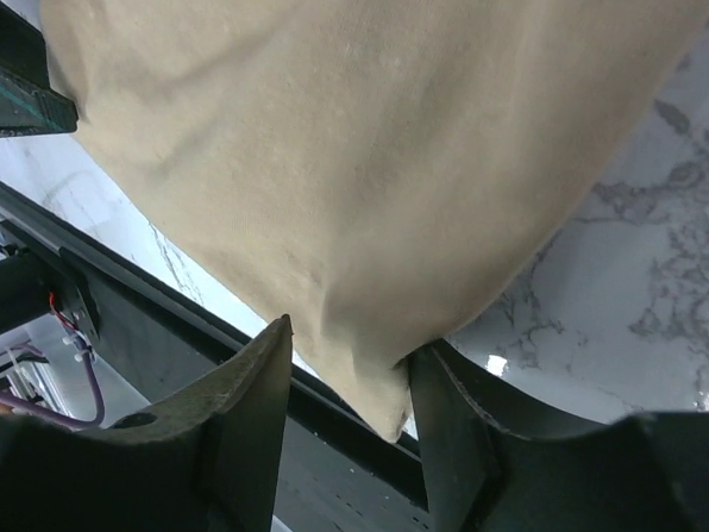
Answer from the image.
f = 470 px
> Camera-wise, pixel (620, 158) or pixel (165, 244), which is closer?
pixel (620, 158)
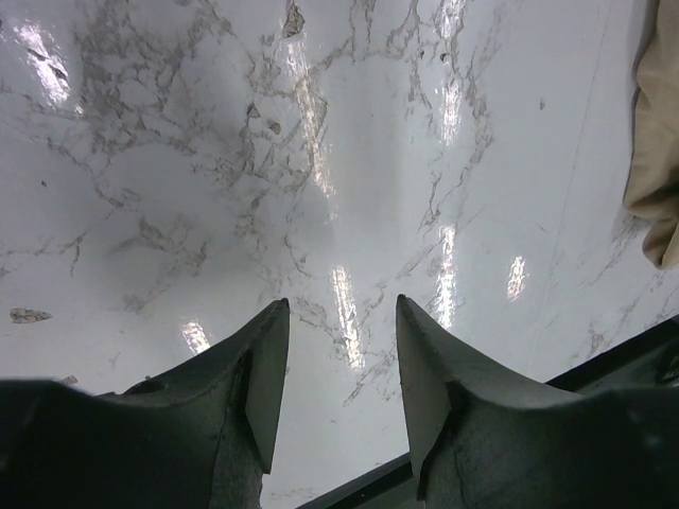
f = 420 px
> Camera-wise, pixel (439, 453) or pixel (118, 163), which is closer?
pixel (439, 453)
